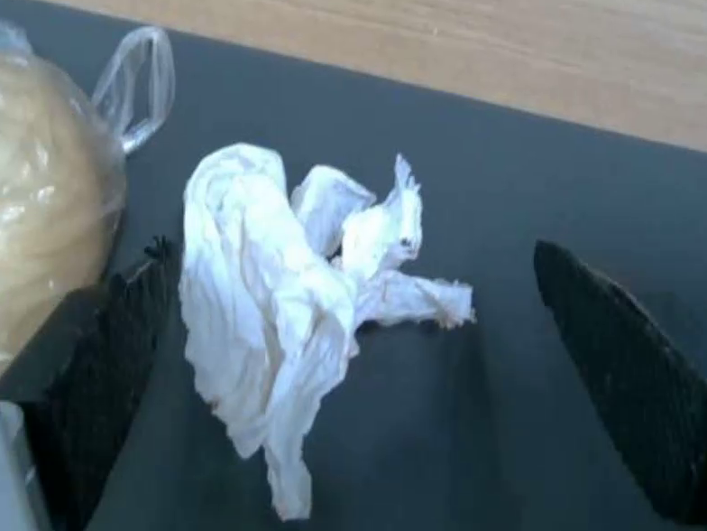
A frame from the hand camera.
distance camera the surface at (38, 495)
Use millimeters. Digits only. 67
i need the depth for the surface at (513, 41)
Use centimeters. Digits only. 21.3
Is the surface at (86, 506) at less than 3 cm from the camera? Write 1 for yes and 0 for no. 0
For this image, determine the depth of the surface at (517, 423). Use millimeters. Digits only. 132
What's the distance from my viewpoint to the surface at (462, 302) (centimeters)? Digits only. 13.8
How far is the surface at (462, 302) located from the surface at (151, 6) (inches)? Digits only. 6.4
